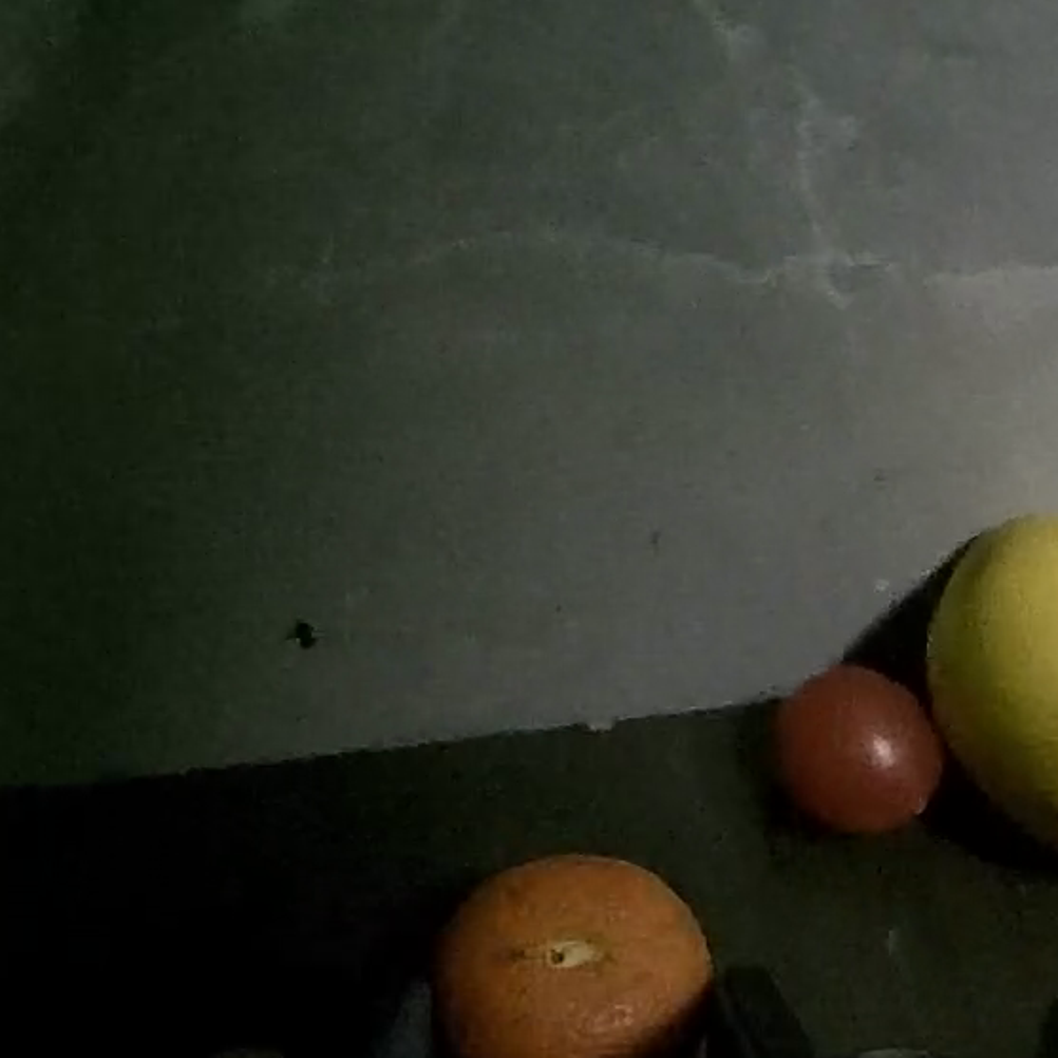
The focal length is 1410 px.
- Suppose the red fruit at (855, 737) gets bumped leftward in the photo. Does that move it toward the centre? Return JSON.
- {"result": "yes"}
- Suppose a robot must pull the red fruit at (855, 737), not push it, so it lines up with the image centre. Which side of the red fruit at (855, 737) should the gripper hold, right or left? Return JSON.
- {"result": "left"}
